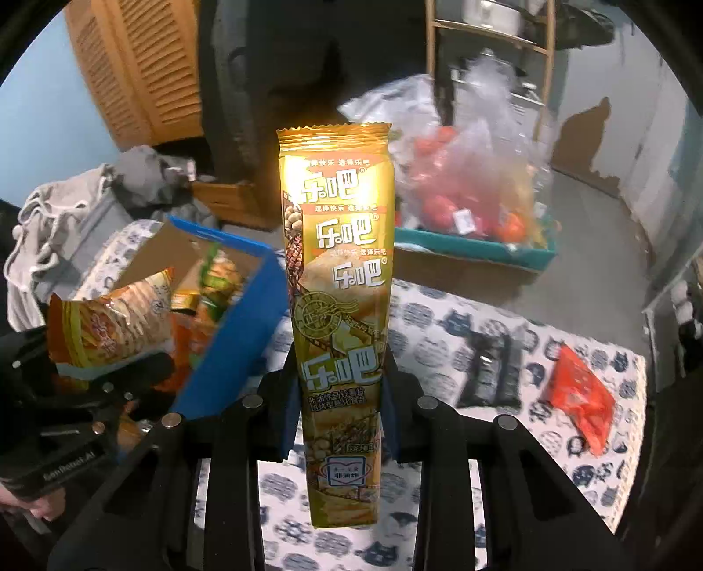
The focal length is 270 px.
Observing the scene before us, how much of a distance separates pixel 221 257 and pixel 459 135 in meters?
0.384

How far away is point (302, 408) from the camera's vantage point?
100mm

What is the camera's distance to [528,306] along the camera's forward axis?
713mm

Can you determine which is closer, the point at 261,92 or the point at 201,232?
the point at 201,232

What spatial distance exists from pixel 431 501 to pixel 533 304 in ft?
2.963

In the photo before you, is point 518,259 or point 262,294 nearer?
point 262,294

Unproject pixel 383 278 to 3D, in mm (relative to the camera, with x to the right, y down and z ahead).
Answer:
(15, -2, 92)

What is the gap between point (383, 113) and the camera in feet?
1.432

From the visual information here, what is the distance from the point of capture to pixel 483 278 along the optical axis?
0.503 meters

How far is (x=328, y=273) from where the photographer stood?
0.090m

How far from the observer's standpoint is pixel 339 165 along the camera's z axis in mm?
87

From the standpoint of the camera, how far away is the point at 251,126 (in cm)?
48.3

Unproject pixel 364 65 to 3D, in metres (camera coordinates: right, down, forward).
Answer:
(0.046, -0.412, 0.388)

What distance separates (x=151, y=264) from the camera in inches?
14.18

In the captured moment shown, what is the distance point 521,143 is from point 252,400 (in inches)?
18.14

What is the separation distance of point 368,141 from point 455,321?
29.4 cm

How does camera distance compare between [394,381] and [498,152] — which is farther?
[498,152]

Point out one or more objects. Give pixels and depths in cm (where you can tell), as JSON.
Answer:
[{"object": "red packet", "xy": [579, 395]}, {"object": "cat-print tablecloth", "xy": [439, 324], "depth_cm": 33.2}, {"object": "tall gold snack pack", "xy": [339, 281], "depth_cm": 9.0}, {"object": "black packet", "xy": [491, 368], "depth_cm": 26.3}, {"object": "wooden shelf", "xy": [488, 39]}]
